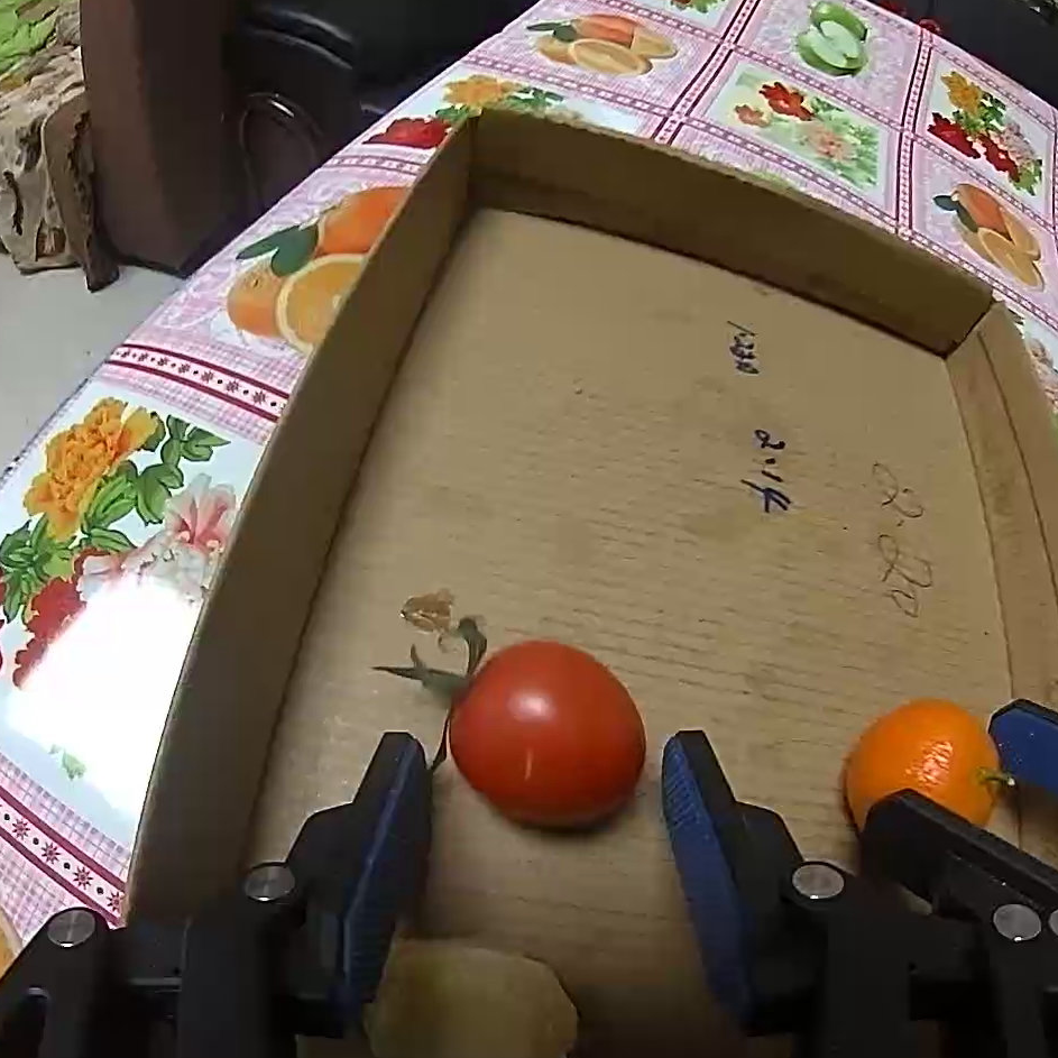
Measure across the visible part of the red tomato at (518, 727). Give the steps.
Physical size ≈ 3.2 cm
Edge pixels: (459, 773), (602, 663)
Size in pixels = √((602 - 459)² + (773 - 663)²) = 180 px
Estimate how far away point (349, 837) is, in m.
0.088
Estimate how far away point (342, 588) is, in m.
0.146
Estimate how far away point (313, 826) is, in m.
0.091
